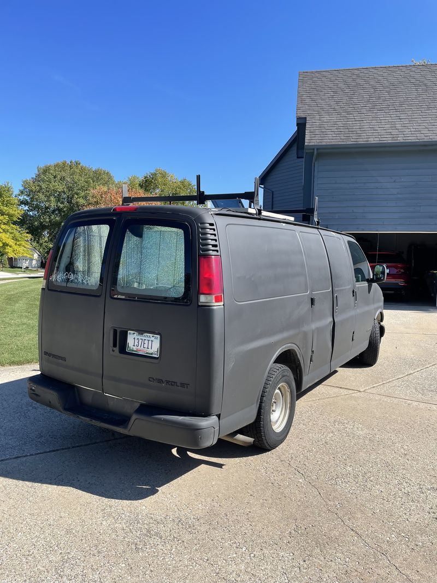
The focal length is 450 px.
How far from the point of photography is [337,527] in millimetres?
2896

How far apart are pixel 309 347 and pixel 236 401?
1399 mm

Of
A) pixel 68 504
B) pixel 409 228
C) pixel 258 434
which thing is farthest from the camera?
pixel 409 228

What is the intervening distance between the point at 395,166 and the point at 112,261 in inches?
576

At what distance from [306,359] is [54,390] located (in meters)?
2.29

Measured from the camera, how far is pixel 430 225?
15.5 meters

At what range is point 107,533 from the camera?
109 inches

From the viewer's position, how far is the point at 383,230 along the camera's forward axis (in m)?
15.8

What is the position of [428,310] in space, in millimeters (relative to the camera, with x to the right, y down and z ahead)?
(6408, 583, 13820)

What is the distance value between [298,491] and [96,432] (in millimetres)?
2024

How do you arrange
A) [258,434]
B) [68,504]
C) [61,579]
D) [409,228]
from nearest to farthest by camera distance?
1. [61,579]
2. [68,504]
3. [258,434]
4. [409,228]

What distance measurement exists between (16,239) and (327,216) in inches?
1050

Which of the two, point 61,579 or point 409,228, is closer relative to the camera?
point 61,579

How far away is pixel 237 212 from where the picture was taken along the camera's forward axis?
12.0ft

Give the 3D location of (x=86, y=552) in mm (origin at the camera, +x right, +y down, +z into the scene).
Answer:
(-756, 1490, 2584)

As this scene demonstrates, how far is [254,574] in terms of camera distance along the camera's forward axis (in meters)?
2.44

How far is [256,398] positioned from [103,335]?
1288 millimetres

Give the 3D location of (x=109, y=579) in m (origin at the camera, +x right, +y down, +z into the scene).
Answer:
(-0.57, 1.51, 2.38)

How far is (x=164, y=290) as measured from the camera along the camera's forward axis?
3.26 meters

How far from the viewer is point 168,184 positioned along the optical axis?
37.2 metres

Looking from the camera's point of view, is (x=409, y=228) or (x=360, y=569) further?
(x=409, y=228)

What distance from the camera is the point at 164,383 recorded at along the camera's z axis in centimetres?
319

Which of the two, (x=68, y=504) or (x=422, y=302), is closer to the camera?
(x=68, y=504)
